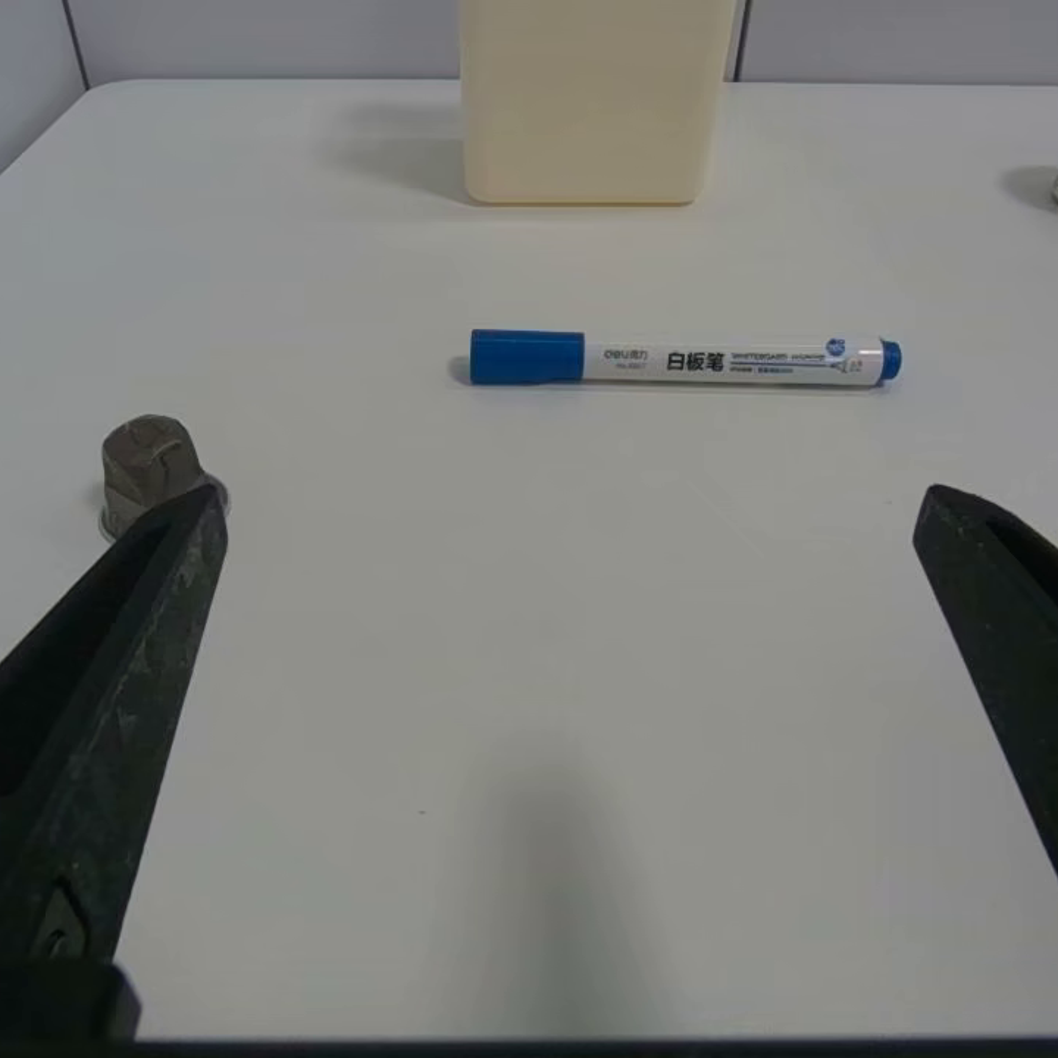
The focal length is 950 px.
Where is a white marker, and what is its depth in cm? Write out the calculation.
Location: (522, 357)
Endpoints: (471, 356), (900, 360)
Size in the image = √((900 - 471)² + (360 - 356)²) = 429 px
Real size ≈ 14.3 cm
Depth = focal length × real size / size in the image = 950 × 14.3 / 429 = 31.7 cm
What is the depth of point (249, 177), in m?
0.464
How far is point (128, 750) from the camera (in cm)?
8.9
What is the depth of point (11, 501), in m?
0.277
